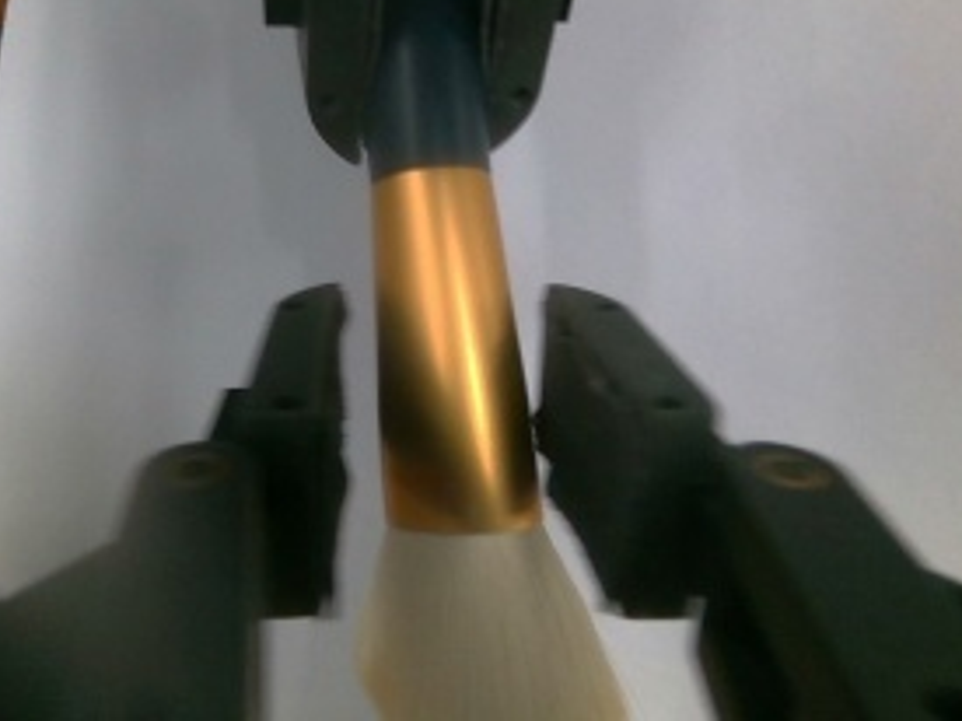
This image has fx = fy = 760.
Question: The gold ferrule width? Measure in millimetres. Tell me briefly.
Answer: Close to 16 millimetres.

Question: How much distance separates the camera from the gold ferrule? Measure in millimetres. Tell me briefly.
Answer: 82 millimetres from the camera.

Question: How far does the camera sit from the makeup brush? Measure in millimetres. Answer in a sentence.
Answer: The makeup brush sits about 76 millimetres away.

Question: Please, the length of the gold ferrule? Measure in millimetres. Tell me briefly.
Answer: close to 40 millimetres

